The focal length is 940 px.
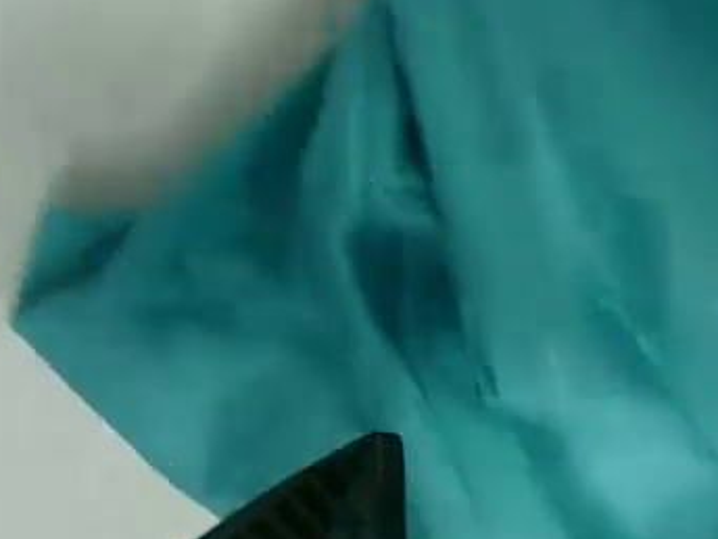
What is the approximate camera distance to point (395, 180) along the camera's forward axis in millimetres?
150

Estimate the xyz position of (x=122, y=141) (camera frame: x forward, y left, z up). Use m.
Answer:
(0.155, 0.037, 0.020)

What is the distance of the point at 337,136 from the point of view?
148mm

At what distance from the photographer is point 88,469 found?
164 mm

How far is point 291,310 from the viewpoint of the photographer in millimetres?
152

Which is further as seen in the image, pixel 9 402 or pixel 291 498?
pixel 9 402

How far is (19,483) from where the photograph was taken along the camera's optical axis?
165 mm

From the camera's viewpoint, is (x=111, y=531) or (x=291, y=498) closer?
(x=291, y=498)

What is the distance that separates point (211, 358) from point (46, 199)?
36 millimetres

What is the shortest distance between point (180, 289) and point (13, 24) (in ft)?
0.152

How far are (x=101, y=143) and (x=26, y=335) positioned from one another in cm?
3.4

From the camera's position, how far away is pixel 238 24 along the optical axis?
0.151 metres

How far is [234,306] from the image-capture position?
0.501ft

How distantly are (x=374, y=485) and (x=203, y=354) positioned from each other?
4.7 cm

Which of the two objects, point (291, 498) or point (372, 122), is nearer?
point (291, 498)

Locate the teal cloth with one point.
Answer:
[645,145]

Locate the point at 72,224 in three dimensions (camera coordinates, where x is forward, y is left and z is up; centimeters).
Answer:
(15.7, 4.5, 0.7)

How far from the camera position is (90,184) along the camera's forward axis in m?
0.156
